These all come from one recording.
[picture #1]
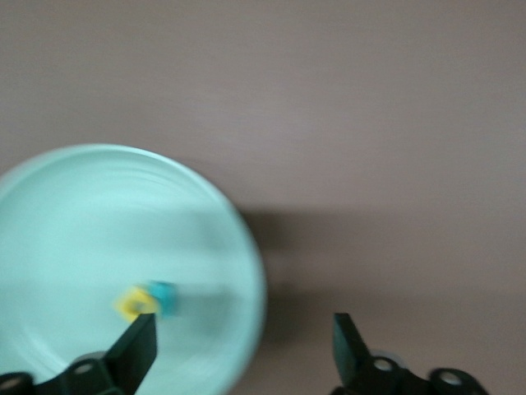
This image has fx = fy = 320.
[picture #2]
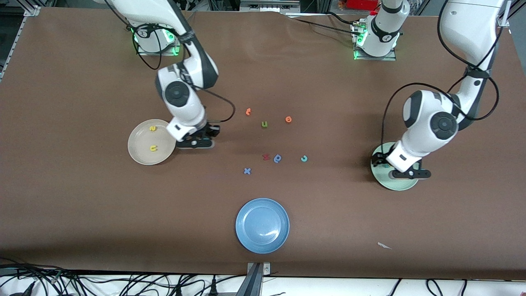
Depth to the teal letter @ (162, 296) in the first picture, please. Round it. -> It's about 0.22 metres away.
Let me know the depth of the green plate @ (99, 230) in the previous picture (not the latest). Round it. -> Estimated at 0.22 metres.
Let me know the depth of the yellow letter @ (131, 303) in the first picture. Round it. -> It's about 0.22 metres away.
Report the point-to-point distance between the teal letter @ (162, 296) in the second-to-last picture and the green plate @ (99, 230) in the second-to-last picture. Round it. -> About 0.06 metres apart.
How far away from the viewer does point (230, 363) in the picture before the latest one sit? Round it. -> Point (230, 363) in the picture before the latest one sits about 0.22 metres away.
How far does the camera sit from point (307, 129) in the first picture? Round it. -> I'd say 0.23 metres.
